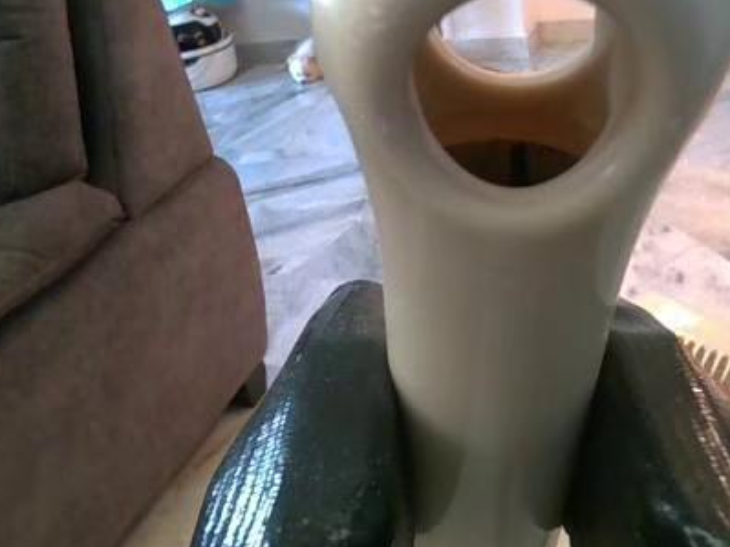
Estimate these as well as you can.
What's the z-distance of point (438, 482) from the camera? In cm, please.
I'd say 7.5 cm.
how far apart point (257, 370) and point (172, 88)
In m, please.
Somewhere around 0.510 m.
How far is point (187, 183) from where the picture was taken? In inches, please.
41.1 in or so.
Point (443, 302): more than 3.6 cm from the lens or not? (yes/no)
yes
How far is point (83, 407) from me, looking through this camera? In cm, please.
About 89.8 cm.
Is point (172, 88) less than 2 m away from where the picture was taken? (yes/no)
yes
